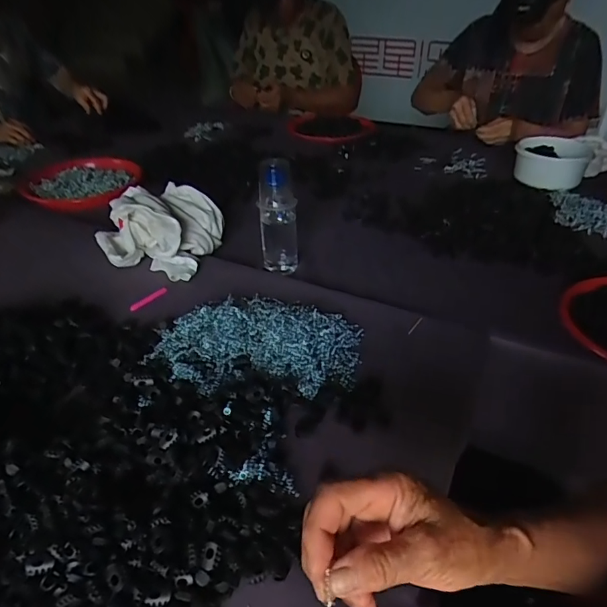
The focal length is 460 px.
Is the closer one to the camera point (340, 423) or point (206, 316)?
point (340, 423)

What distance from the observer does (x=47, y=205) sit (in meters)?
0.988

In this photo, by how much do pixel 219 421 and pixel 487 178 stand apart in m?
0.922

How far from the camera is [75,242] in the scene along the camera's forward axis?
0.859m

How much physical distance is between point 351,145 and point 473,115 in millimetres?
326

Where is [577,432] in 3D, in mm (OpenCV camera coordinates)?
(391, 184, 642)

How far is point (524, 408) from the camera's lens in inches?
25.34

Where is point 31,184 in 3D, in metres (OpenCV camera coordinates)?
(-0.625, -0.271, 1.086)

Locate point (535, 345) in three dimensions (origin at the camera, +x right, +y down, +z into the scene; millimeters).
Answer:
(326, 59, 639)

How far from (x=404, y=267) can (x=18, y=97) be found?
4.242ft

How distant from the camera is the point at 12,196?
3.382 feet

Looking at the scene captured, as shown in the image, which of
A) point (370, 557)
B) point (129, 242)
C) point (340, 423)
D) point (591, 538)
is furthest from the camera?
point (129, 242)

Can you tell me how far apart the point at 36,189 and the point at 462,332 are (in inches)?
38.48

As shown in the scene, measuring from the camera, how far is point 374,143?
1.249 metres

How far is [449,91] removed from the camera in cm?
130.9

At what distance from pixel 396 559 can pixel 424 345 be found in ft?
1.407

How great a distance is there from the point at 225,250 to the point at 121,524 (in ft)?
1.753

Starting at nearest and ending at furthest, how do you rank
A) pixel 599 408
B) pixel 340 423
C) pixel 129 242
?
pixel 340 423 → pixel 599 408 → pixel 129 242

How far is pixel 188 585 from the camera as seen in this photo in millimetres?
363

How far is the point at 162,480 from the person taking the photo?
0.428 metres

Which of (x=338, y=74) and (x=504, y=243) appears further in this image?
(x=338, y=74)

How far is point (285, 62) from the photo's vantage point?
1693mm

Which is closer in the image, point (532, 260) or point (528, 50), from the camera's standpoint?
point (532, 260)
